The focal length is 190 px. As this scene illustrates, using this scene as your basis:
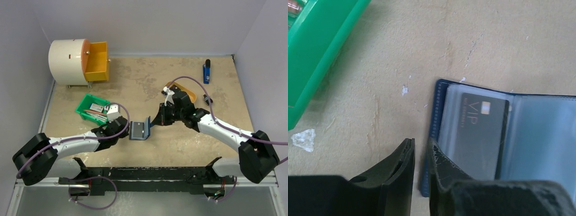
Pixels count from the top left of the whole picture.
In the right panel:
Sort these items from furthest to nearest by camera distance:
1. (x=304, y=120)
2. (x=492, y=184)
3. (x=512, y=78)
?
(x=512, y=78) > (x=304, y=120) > (x=492, y=184)

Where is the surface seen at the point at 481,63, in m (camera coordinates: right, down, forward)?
(0.047, -0.043, 0.185)

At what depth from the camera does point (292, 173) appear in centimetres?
14.2

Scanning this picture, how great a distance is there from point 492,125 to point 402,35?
0.369 ft

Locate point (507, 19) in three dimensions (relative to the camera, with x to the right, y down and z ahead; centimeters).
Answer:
(7.5, -8.8, 19.2)

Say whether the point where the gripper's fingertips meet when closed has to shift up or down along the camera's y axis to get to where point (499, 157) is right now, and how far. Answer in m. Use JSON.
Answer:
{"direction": "down", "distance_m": 0.021}

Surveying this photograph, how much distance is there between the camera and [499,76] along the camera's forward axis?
19.1cm

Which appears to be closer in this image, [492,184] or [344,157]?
[492,184]

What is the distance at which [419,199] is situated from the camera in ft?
0.564

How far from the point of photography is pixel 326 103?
0.147 meters

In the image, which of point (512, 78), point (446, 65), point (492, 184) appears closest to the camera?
point (492, 184)

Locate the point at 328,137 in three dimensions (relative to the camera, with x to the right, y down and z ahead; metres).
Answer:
(-0.081, 0.023, 0.148)

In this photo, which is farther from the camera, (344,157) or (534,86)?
(534,86)

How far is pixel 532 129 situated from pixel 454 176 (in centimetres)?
12.0

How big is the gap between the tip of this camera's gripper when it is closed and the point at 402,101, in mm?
39

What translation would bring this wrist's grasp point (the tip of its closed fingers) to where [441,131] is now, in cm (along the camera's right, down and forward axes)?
(1.7, -0.6, 2.2)

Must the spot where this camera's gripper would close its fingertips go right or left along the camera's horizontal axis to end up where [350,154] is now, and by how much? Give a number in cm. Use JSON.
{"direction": "left", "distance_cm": 5.7}

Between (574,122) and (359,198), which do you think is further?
(574,122)

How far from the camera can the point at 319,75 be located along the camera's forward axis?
117 millimetres

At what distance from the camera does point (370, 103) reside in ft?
0.514

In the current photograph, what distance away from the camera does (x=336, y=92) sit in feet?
0.489

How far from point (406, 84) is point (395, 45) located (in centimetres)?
3.3

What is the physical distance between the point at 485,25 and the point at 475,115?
0.286 ft

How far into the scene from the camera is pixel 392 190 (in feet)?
0.200

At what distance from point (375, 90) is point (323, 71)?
0.148 feet

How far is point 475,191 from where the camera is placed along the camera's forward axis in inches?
1.24

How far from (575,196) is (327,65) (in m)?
0.197
